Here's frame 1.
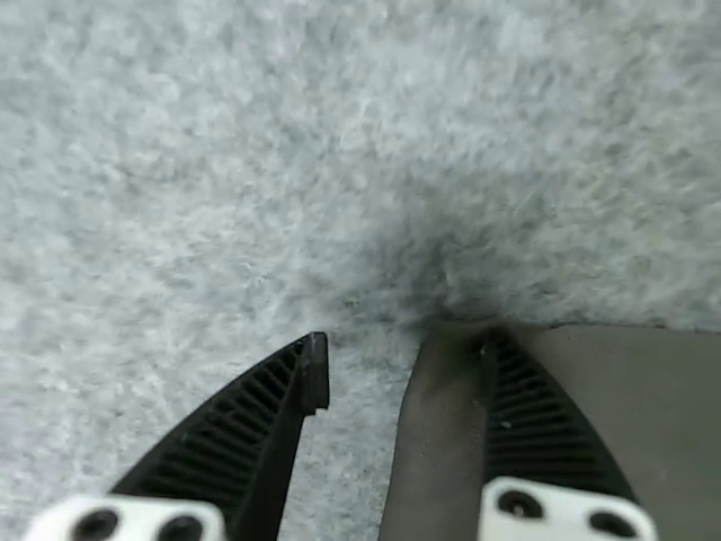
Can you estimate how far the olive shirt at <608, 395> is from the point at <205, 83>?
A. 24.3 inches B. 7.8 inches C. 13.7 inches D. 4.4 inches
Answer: D.
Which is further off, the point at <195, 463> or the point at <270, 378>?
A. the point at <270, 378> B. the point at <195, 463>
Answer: A.
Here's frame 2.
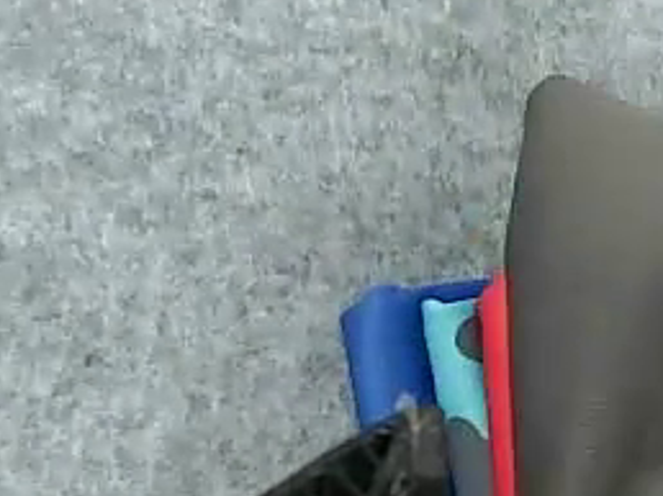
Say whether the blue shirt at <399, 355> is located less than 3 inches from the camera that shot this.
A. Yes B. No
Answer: B.
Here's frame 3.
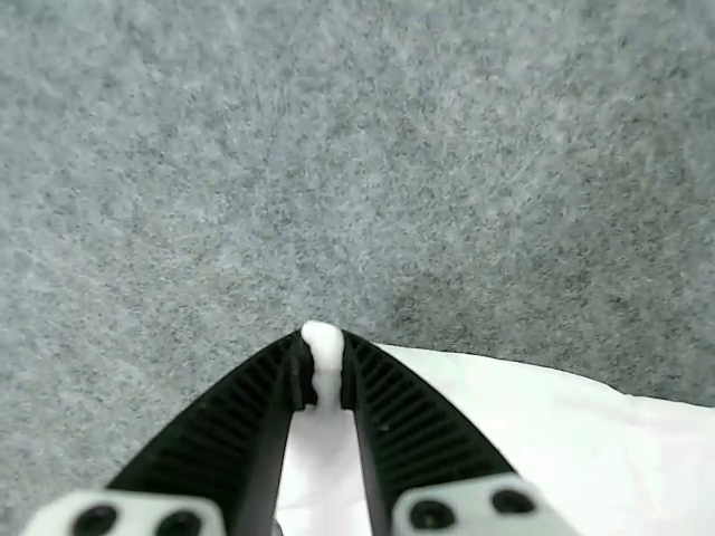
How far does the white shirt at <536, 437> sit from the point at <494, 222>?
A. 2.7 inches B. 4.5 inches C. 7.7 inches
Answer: A.
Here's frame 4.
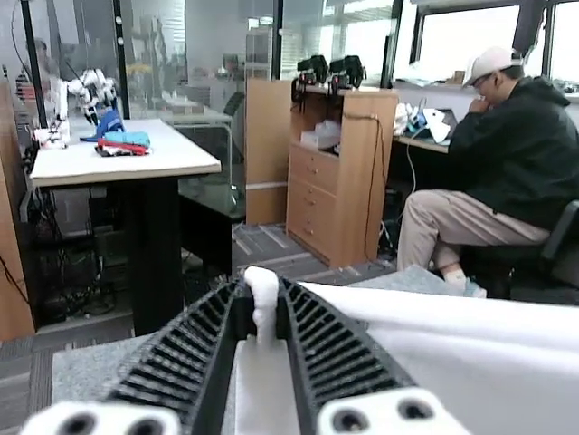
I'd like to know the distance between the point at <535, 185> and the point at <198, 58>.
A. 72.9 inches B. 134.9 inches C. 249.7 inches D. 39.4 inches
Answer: A.
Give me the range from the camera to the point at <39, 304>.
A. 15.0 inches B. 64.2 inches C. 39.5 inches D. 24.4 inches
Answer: B.
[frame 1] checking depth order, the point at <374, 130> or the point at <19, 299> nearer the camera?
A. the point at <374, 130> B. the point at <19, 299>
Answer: A.
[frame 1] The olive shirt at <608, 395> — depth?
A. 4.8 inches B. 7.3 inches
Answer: A.
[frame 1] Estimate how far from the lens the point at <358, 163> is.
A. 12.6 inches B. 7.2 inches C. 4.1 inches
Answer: C.
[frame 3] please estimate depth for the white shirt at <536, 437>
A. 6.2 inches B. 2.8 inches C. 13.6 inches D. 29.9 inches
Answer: A.
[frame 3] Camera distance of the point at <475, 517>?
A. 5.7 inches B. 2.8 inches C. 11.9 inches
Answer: B.
